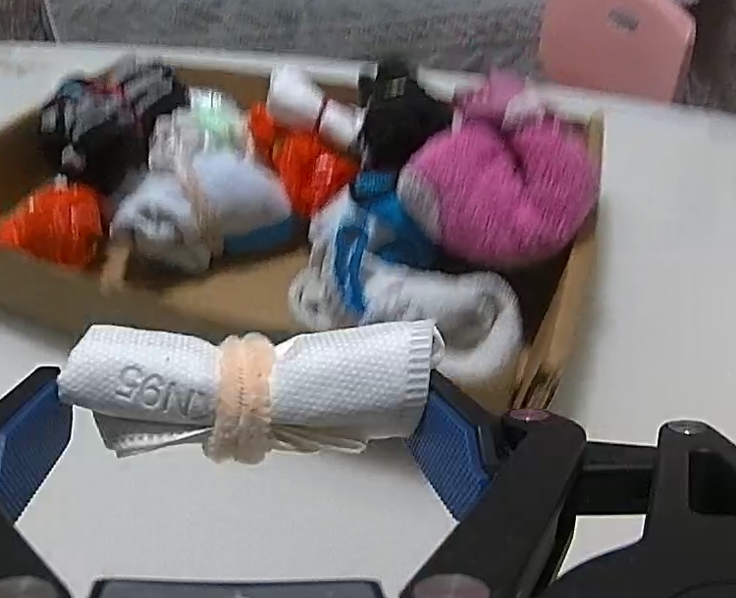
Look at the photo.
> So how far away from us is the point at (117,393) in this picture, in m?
Around 0.123 meters
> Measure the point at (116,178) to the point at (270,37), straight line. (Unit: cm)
Around 93.9 centimeters
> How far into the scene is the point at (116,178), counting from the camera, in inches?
Around 13.6 inches
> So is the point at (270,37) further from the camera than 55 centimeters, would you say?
Yes
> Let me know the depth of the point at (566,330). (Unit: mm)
Around 244 millimeters
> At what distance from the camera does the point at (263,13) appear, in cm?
Around 117.6 centimeters
